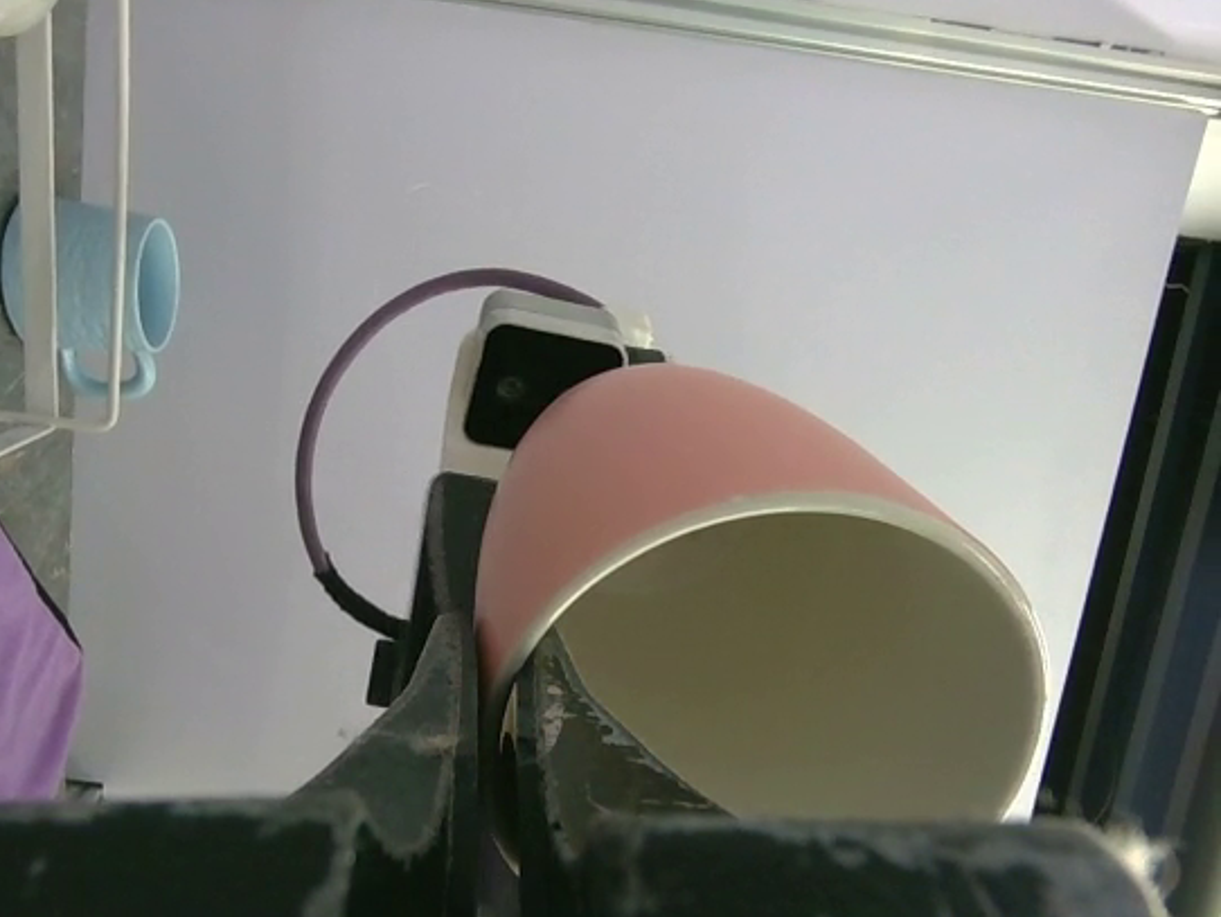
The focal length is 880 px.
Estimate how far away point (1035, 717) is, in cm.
12.5
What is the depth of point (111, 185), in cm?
71.7
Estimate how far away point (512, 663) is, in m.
0.117
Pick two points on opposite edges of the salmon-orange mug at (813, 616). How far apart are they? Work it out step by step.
Physical size ≈ 8.5 cm
Edges: (487, 528), (1044, 679)
Size in the image = √((1044 − 487)² + (679 − 528)²) = 577 px
